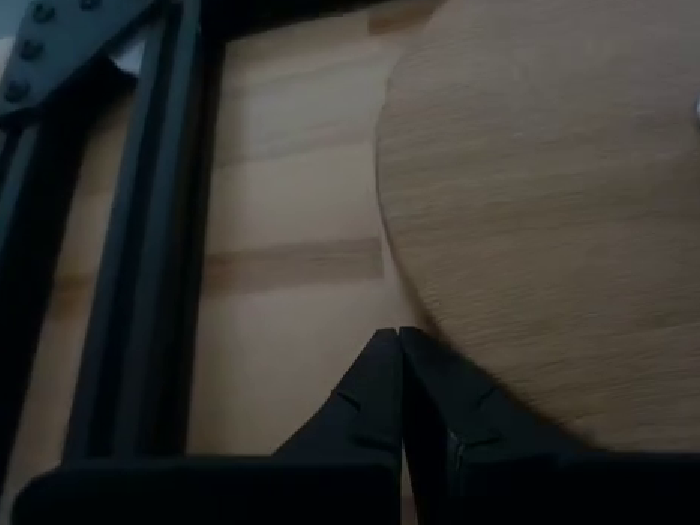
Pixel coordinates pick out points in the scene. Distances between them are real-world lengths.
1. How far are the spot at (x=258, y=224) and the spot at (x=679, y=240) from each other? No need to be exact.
Approximately 11cm.
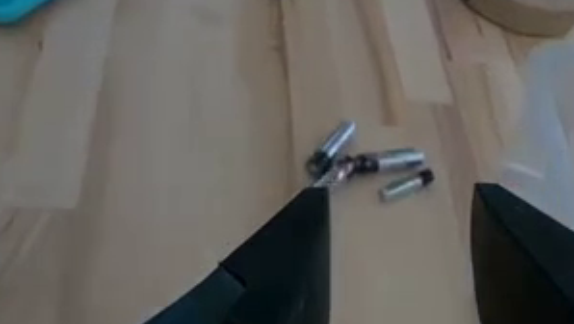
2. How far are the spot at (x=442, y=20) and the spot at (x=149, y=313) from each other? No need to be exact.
Approximately 36cm.
